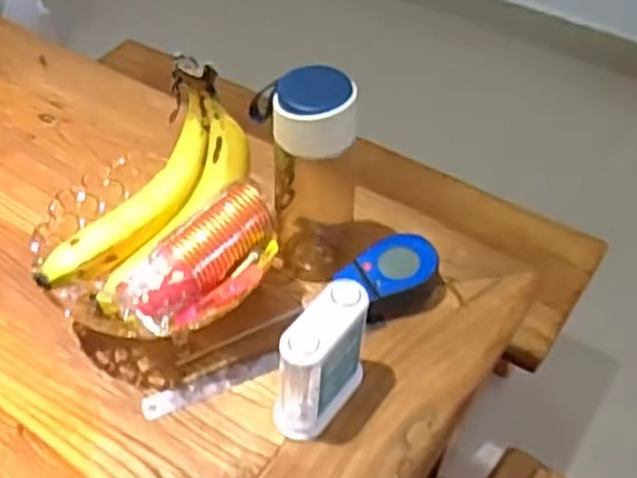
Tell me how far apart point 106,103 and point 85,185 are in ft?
0.767

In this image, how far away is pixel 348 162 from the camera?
115.9cm

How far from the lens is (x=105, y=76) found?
0.877 metres

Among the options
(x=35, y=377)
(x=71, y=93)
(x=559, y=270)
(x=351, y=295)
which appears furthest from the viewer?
(x=559, y=270)

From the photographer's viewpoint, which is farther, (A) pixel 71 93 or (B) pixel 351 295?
(A) pixel 71 93

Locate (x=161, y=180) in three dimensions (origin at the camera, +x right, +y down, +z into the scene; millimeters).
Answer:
(-135, -49, 617)

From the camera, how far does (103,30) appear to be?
267.4 centimetres

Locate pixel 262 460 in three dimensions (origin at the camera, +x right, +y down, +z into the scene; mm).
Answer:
(-44, 173, 551)

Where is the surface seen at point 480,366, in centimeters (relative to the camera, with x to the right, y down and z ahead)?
(13.8, 10.9, 61.5)

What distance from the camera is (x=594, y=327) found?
2.375 meters

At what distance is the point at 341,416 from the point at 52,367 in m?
0.251

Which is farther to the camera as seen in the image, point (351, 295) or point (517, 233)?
point (517, 233)

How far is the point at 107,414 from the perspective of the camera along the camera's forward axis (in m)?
0.574

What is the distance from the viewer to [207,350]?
61.3cm

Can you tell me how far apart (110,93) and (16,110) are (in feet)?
0.353

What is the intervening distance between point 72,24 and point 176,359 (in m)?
2.353

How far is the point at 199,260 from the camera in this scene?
0.553 m

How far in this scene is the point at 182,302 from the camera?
0.546 metres

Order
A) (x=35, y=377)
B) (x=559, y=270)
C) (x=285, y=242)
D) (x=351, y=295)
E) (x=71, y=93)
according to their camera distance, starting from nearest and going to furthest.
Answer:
(x=351, y=295) → (x=35, y=377) → (x=285, y=242) → (x=71, y=93) → (x=559, y=270)

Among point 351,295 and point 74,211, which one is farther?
point 74,211

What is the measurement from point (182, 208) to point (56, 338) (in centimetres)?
16.4

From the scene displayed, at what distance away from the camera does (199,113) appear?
2.055 ft

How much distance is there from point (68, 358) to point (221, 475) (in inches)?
6.94
